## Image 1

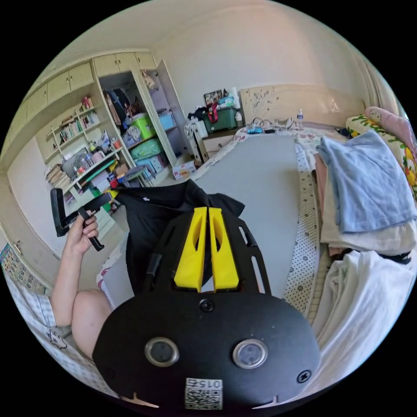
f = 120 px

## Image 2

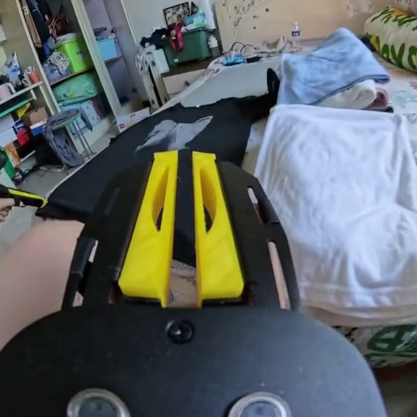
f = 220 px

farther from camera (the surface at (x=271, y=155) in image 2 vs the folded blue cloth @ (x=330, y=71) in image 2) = folded blue cloth @ (x=330, y=71) in image 2
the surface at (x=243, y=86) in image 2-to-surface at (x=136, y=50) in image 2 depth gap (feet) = 6.4
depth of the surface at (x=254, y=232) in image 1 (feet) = 1.4
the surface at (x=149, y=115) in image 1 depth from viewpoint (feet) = 7.4
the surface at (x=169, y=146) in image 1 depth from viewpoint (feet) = 10.1
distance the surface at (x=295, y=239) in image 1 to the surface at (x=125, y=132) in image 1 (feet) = 12.0
